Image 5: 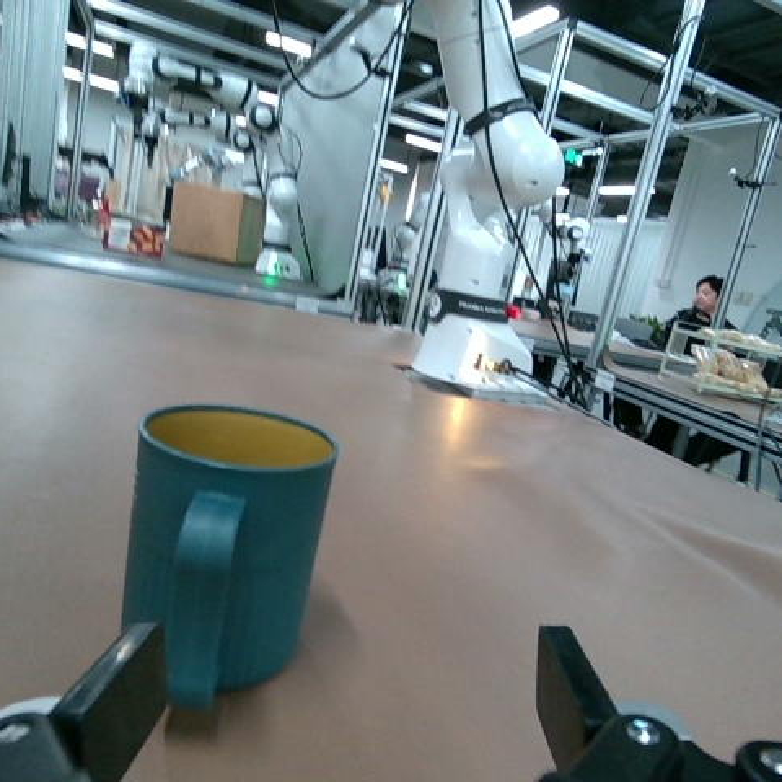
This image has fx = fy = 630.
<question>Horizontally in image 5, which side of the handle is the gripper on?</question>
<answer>right</answer>
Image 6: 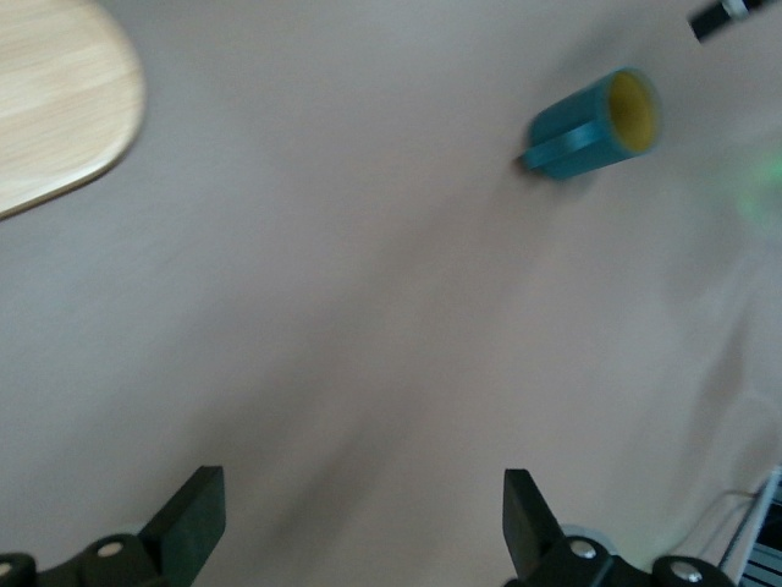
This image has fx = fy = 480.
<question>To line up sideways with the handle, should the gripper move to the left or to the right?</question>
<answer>right</answer>
